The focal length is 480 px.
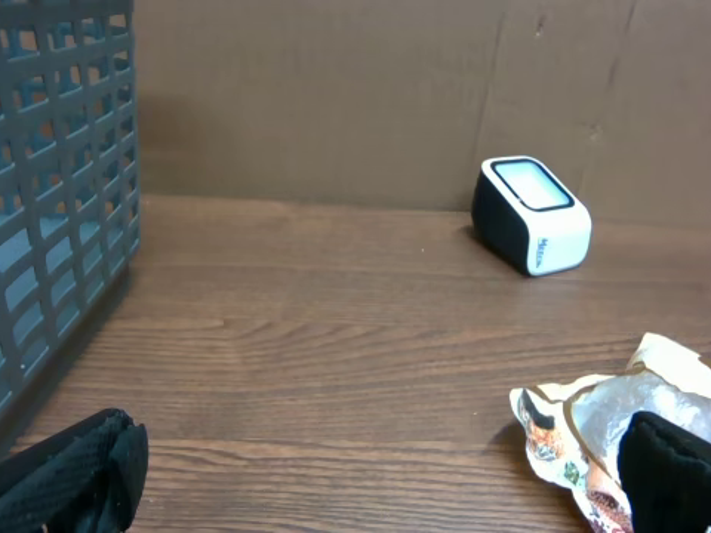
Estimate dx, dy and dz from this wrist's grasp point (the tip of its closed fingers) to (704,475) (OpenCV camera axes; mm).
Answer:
(50, -3, -26)

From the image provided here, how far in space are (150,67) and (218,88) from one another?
78mm

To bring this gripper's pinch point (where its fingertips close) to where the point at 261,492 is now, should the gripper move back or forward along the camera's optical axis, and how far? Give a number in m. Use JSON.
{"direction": "forward", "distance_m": 0.174}

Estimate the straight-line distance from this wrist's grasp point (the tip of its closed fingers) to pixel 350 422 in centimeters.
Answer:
23.1

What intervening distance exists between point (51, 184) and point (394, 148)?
15.70 inches

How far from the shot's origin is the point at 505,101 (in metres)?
0.566

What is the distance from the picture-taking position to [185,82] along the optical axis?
561mm

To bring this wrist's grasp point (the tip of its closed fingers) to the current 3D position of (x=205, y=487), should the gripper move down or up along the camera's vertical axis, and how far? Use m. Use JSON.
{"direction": "down", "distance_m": 0.090}

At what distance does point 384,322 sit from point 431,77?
30.7 cm

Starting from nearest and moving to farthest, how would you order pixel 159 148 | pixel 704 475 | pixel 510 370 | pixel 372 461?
pixel 704 475
pixel 372 461
pixel 510 370
pixel 159 148

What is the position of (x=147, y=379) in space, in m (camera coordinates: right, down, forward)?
(-0.145, 0.079, 0.338)

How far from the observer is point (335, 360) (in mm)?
369

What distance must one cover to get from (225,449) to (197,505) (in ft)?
0.123

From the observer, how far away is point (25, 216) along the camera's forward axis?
24.6 cm

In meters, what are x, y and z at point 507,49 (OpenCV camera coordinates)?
(0.172, -0.246, 0.539)

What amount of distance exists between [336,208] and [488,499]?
16.31 inches

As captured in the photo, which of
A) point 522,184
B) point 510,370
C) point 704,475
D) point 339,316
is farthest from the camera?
point 522,184

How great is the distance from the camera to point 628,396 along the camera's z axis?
30.4cm

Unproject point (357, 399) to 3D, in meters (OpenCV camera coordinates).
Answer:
(0.002, 0.092, 0.335)

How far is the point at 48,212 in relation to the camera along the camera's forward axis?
26.6 centimetres

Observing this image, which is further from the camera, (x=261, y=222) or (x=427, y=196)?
(x=427, y=196)

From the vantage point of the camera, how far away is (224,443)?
11.66 inches

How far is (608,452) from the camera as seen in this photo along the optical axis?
273 millimetres

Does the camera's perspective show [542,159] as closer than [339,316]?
No

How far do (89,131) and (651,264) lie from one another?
568mm

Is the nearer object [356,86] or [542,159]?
[356,86]

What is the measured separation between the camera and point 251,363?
1.179 ft
